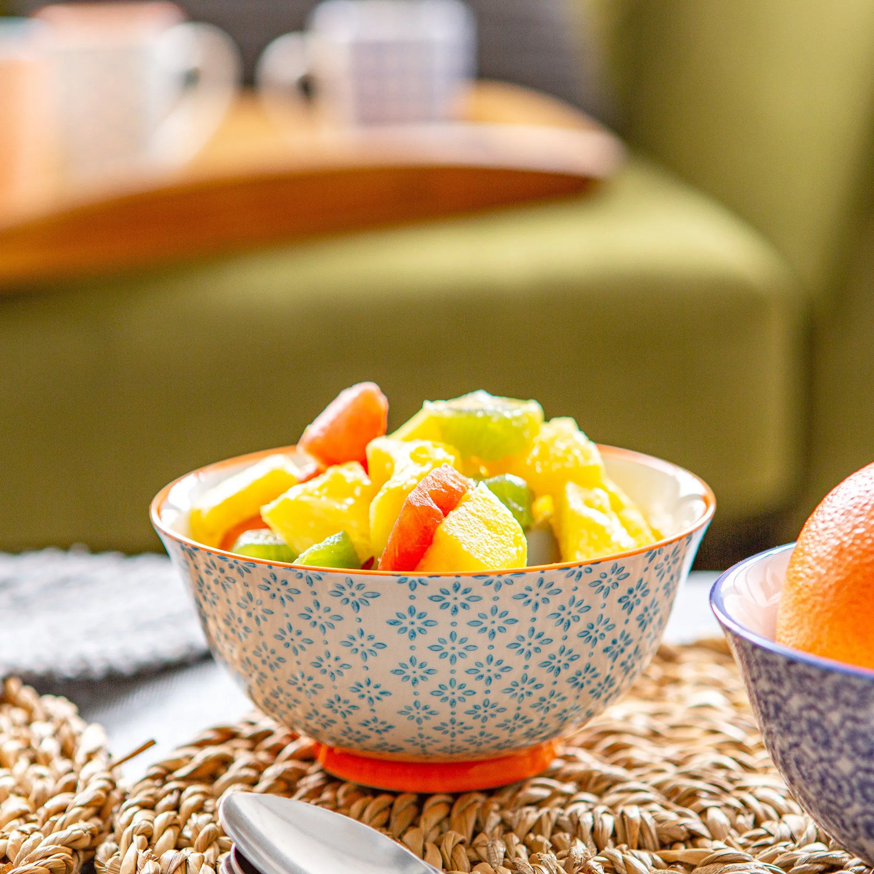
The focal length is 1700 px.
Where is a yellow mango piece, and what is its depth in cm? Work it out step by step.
Location: (325, 509)
Opposite edges: (267, 523), (372, 497)
Apparent span = √((372 - 267)² + (523 - 497)²) = 108 px
Real span ≈ 2.9 cm
Distance from the camera = focal length · real span / apparent span = 1700 · 2.9 / 108 = 45.6 cm
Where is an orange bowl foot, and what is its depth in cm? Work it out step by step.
Location: (436, 770)
Opposite edges: (326, 770), (548, 766)
Apparent span = √((548 - 326)² + (770 - 766)²) = 222 px
Real span ≈ 6.2 cm
Distance from the camera = focal length · real span / apparent span = 1700 · 6.2 / 222 = 47.5 cm
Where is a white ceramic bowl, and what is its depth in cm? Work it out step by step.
Location: (439, 639)
Opposite edges: (216, 656), (662, 626)
Apparent span = √((662 - 216)² + (656 - 626)²) = 447 px
Real span ≈ 11.8 cm
Distance from the camera = focal length · real span / apparent span = 1700 · 11.8 / 447 = 44.9 cm
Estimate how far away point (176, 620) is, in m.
0.59
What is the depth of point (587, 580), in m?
0.44
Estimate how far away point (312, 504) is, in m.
0.46
